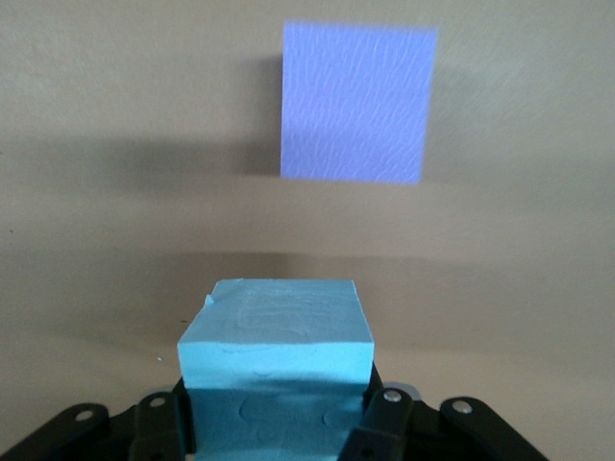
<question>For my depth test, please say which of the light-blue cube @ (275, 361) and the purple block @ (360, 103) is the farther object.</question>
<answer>purple block</answer>
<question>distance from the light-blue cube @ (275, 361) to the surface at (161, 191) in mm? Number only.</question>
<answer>137</answer>
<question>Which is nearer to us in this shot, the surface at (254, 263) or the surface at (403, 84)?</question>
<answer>surface at (403, 84)</answer>
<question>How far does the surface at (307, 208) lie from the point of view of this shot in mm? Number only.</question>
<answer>218</answer>
